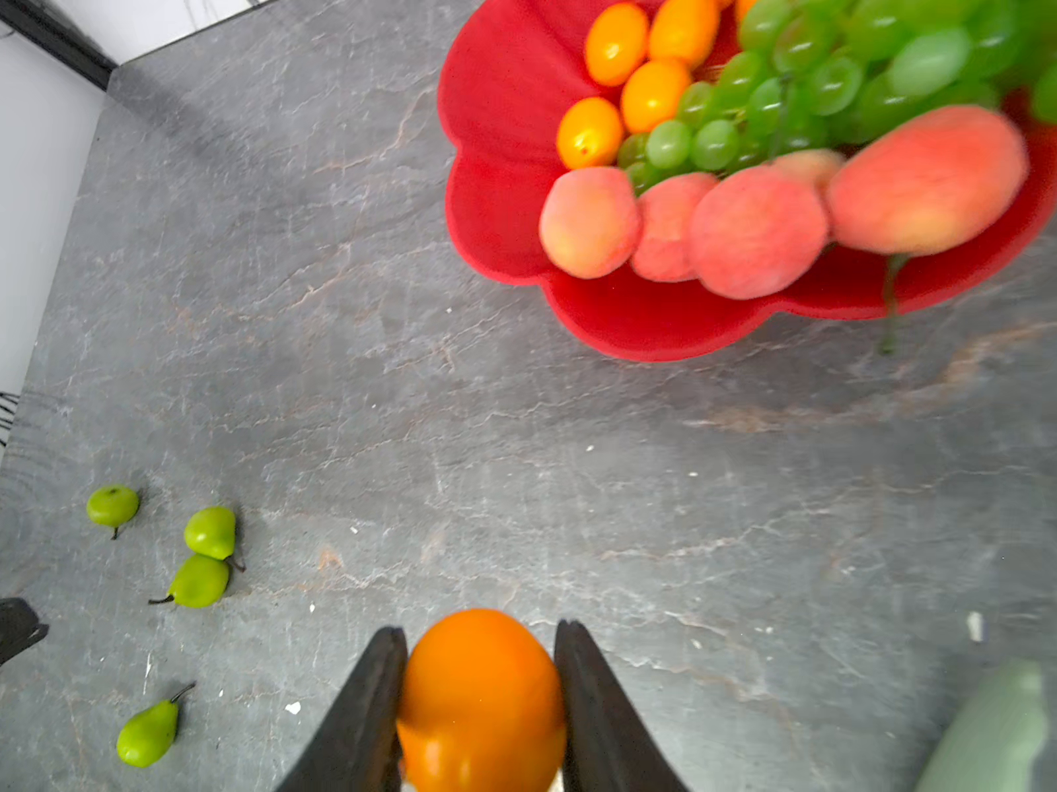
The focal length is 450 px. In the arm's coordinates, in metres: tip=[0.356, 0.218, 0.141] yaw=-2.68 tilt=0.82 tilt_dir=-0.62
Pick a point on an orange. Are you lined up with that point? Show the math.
Orange: at (481, 692)
Where the gripper would land, going straight down: (473, 646)
Error right in the picture: about 0.011 m
Error up in the picture: about -0.001 m
Picture right, in the arm's axes = (cos(yaw), sin(yaw)) = (cos(-2.68), sin(-2.68)) = (-0.895, -0.445)
Picture up, in the arm's axes = (-sin(yaw), cos(yaw)) = (0.445, -0.895)
Move = error right * picture right + error up * picture up = 0.011 * (-0.895, -0.445) + (-0.001) * (0.445, -0.895) = (-0.010, -0.004) m
Goal = tip + move = (0.356, 0.218) + (-0.010, -0.004) = (0.346, 0.214) m
Length of the move = sqrt((-0.010)^2 + (-0.004)^2) = 0.011 m
Lined up (within 0.02 m)? 0.011 < 0.02, so yes
